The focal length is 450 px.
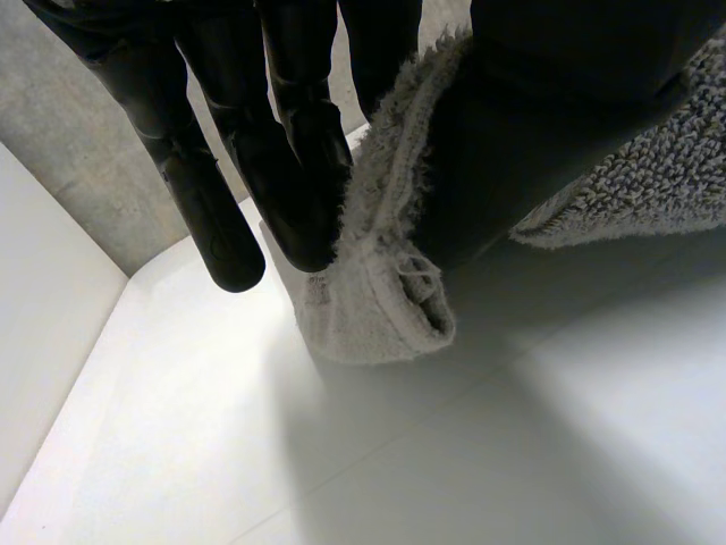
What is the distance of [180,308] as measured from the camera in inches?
17.20

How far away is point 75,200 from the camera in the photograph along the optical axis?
23.18 inches

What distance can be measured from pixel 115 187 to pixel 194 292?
0.847 feet

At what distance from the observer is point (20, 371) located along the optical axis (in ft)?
1.202

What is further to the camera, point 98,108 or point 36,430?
point 98,108

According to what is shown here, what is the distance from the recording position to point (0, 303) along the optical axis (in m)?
0.391

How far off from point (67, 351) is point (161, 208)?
25.7 centimetres

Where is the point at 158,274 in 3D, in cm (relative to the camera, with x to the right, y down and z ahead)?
(-26.3, -0.3, 56.6)

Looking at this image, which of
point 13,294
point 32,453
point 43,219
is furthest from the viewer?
point 43,219

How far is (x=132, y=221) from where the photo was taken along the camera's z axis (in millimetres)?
620

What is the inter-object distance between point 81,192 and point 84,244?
0.238ft

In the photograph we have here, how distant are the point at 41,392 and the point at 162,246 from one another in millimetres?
306

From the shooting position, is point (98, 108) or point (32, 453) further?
point (98, 108)

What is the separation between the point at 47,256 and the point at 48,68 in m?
0.232

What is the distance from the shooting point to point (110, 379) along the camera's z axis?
37.7 centimetres

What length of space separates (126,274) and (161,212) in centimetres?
10.4

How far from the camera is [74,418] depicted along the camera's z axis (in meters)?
0.352

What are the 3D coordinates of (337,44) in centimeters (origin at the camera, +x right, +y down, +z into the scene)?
(-3.6, -31.7, 60.6)

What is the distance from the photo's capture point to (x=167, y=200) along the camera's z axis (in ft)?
2.037

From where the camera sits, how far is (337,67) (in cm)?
61.6

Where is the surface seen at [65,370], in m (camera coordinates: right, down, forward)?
(-0.277, 0.088, 0.410)

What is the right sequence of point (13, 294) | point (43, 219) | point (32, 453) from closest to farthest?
point (32, 453), point (13, 294), point (43, 219)

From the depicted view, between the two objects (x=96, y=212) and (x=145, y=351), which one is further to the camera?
(x=96, y=212)
